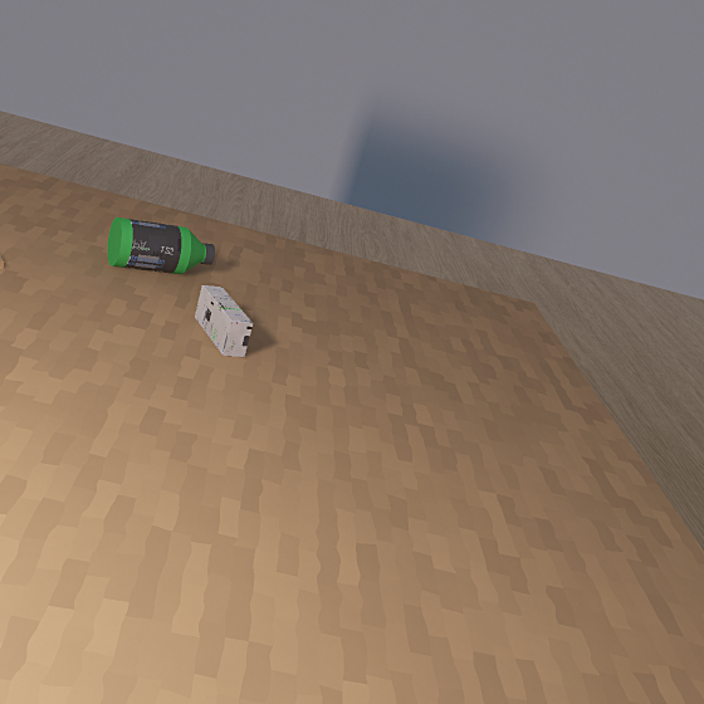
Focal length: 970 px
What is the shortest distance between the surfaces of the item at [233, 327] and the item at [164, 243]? Roughly 0.131 meters.
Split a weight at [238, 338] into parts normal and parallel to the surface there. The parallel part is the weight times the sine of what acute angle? Roughly 90°.
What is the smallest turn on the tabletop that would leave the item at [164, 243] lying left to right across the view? Roughly 26°.
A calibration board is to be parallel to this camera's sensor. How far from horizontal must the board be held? Roughly 70°.
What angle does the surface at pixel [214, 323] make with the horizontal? Roughly 90°.
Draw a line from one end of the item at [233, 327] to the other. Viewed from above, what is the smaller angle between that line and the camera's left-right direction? Roughly 64°.
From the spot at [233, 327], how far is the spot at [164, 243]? Roughly 0.250 meters.
